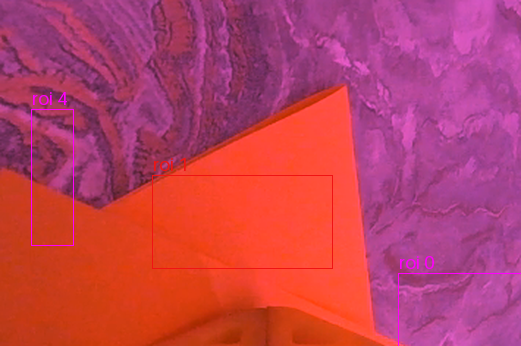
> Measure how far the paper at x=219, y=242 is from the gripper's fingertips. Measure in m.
0.021 m.
